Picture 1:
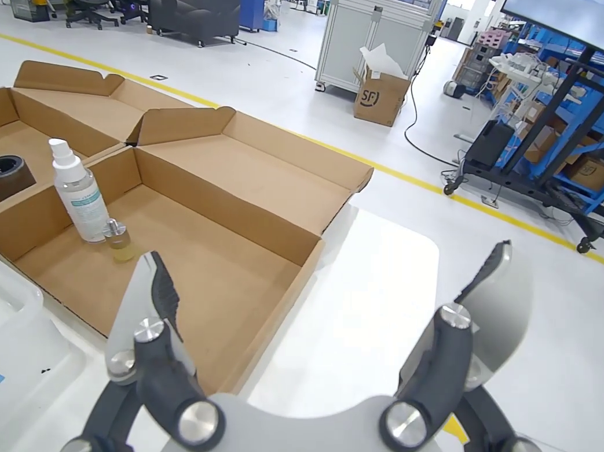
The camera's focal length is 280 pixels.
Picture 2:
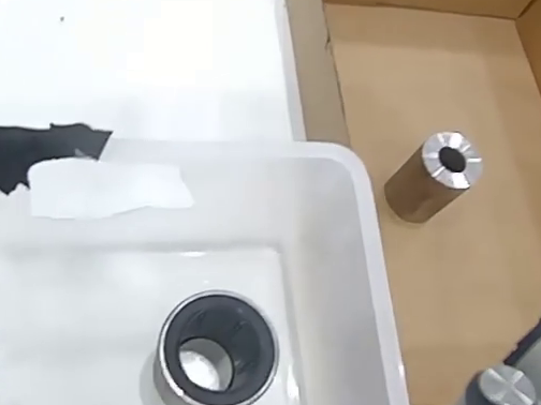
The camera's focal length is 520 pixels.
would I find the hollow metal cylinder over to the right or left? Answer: right
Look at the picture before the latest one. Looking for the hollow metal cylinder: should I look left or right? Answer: left
